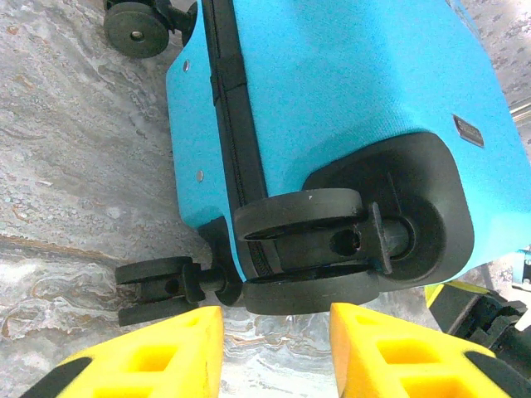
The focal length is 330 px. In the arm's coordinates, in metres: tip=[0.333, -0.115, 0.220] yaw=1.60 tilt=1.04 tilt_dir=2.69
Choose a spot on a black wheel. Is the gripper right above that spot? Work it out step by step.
Black wheel: at (135, 28)
Where the gripper would land: (105, 336)
Offset right in the image ≈ -0.035 m (measured in the arm's xy plane; from this camera angle, the point appears right of the landing spot)
Offset up in the image ≈ 0.258 m
Image right, in the arm's axes = (cos(yaw), sin(yaw)) = (cos(1.60), sin(1.60)) = (-0.029, 1.000)
Image up, in the arm's axes = (-sin(yaw), cos(yaw)) = (-1.000, -0.029)
Move = offset right × image right + offset up × image up = -0.035 × (-0.029, 1.000) + 0.258 × (-1.000, -0.029) = (-0.257, -0.042) m
Target = tip + move = (0.333, -0.115) + (-0.257, -0.042) = (0.076, -0.157) m
Distance to move = √((-0.257)² + (-0.042)²) = 0.260 m
Lined up (within 0.02 m)? 0.260 ≥ 0.02, so no
